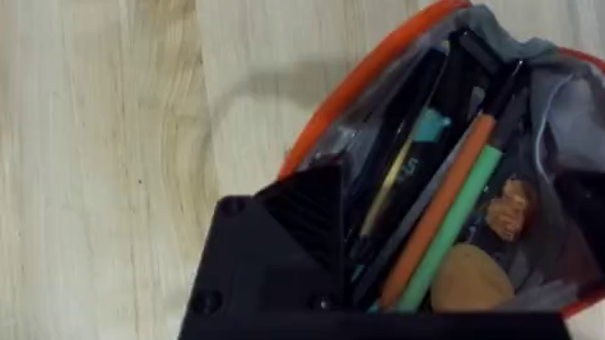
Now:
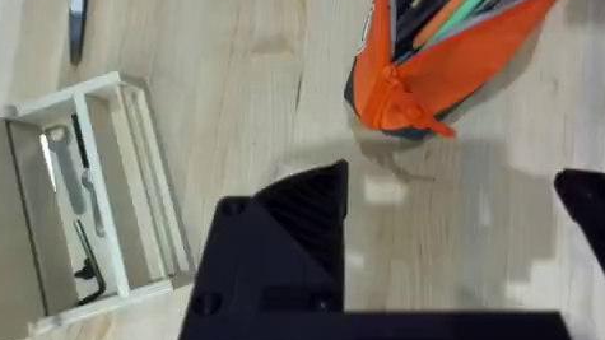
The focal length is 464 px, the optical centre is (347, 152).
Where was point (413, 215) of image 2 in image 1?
out of view
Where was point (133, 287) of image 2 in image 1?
out of view
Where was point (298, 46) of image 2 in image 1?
hidden
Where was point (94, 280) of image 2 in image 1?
out of view
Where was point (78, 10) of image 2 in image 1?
out of view
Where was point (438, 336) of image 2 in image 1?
on the gripper
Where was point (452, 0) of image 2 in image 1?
[422, 227]
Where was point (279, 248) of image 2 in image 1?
on the gripper
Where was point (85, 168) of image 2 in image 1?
out of view
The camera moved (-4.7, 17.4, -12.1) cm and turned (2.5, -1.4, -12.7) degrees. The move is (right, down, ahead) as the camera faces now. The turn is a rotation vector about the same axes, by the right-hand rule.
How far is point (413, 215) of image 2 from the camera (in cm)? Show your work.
In image 1: out of view, so can't triangulate
Estimated depth ≈ 37.9 cm
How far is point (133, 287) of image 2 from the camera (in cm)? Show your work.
In image 1: out of view, so can't triangulate
Estimated depth ≈ 36.2 cm
